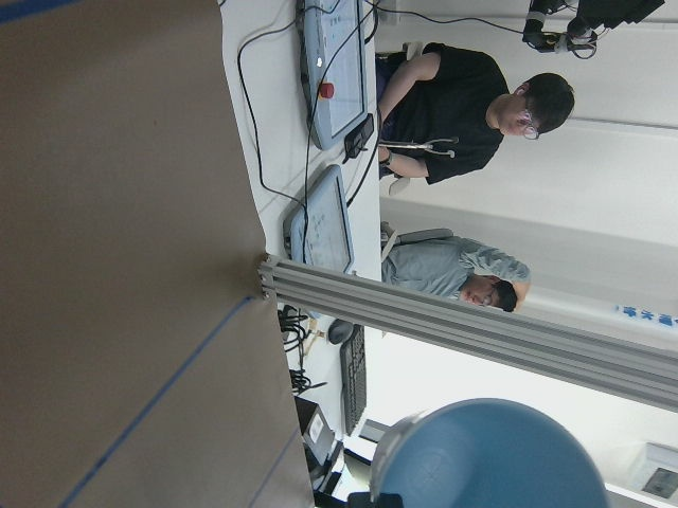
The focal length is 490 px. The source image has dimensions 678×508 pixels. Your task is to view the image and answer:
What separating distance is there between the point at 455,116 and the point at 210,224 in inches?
57.41

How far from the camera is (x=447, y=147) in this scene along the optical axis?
1885mm

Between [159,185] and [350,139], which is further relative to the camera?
[350,139]

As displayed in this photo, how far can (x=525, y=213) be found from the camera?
2620mm

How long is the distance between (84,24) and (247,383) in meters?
0.51

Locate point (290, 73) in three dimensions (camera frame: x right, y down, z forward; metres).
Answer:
(-0.083, -0.313, 0.841)

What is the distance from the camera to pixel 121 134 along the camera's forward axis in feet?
1.39

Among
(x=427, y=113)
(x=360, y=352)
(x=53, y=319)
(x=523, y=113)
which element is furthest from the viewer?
(x=427, y=113)

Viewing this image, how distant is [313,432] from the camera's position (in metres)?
1.14

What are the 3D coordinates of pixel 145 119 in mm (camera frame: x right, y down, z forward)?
(-174, -124, 443)

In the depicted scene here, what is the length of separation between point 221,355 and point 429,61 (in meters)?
1.48

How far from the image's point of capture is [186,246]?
1.742 ft

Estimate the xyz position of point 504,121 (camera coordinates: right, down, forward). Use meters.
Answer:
(0.576, -0.474, 1.717)

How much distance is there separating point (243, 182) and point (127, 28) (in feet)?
0.73

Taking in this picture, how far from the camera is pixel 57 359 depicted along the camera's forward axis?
1.350ft

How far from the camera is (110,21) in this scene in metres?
0.39

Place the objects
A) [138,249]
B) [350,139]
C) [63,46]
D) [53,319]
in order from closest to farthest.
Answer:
1. [63,46]
2. [53,319]
3. [138,249]
4. [350,139]

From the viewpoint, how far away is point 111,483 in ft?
1.65

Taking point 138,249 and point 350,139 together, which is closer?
point 138,249

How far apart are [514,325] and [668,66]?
1982 millimetres

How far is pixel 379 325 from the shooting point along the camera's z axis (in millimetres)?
632

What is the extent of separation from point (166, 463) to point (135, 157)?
36.3cm

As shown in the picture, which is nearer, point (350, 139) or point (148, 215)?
point (148, 215)
